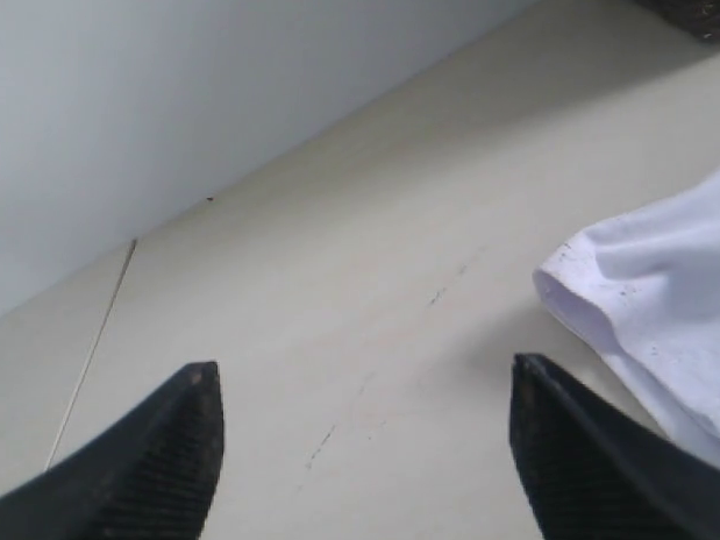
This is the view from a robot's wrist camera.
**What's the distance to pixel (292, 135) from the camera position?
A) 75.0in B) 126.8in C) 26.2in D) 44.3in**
C

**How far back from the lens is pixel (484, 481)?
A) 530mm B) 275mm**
B

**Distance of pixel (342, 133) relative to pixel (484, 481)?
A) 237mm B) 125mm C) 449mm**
C

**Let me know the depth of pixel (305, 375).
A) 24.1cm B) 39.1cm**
B

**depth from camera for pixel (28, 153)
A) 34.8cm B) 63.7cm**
B

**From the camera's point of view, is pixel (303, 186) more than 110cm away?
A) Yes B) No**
B

